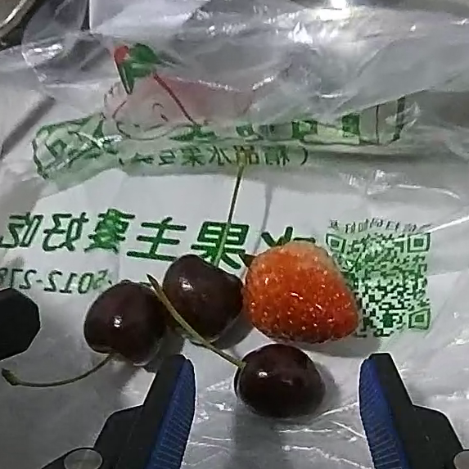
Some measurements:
(1) Can you tell whether the red strawberry at <294, 291> is broader than 5.7 centimetres? (yes/no)
Solution: No.
(2) Tell me how far into the scene the red strawberry at <294, 291> sits, measured from the camera. In cm, please. Number only.
Solution: 14.5
